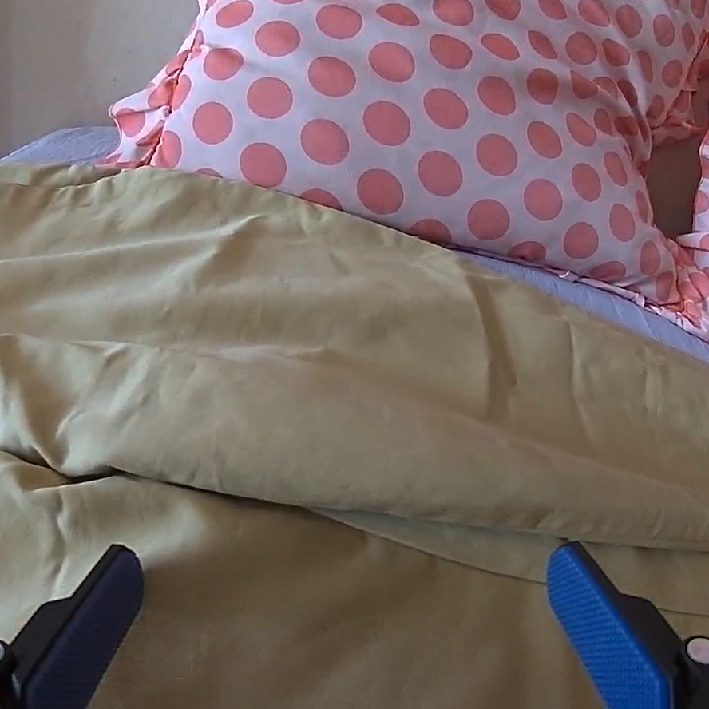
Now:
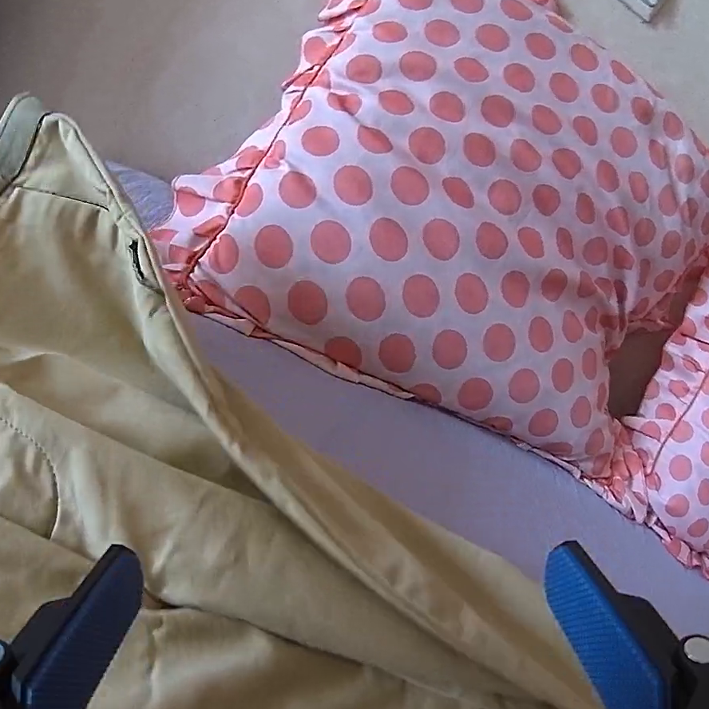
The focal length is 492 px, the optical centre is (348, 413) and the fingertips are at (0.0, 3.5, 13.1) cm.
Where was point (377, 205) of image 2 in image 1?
[309, 48]
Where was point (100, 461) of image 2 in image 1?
[6, 351]
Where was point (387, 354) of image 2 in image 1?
[368, 194]
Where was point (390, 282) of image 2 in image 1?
[346, 118]
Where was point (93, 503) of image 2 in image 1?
out of view
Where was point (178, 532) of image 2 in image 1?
[84, 397]
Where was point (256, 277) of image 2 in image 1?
[203, 158]
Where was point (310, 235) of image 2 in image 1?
[247, 99]
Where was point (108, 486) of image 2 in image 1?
[13, 370]
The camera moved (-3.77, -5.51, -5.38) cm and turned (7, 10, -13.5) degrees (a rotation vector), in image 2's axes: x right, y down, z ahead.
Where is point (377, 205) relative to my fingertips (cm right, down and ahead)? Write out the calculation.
Same point in image 1: (309, 48)
Lens distortion: too large to triangulate
Depth by eye ≈ 31.4 cm
Right of the camera ≈ 2.0 cm
Down from the camera ≈ -14.2 cm
From the fingertips = (right, down, depth) - fingertips = (2.0, -14.2, 31.4) - (0.0, 3.5, 13.1) = (2.0, -17.7, 18.3) cm
Is that point where the fingertips would close? no
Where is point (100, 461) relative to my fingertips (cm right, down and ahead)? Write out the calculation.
Same point in image 1: (6, 351)
Lens distortion: too large to triangulate
Depth by eye ≈ 17.8 cm
Right of the camera ≈ -9.9 cm
Down from the camera ≈ 1.9 cm
From the fingertips = (right, down, depth) - fingertips = (-9.9, 1.9, 17.8) - (0.0, 3.5, 13.1) = (-9.9, -1.6, 4.7) cm
Is that point where the fingertips would close? no
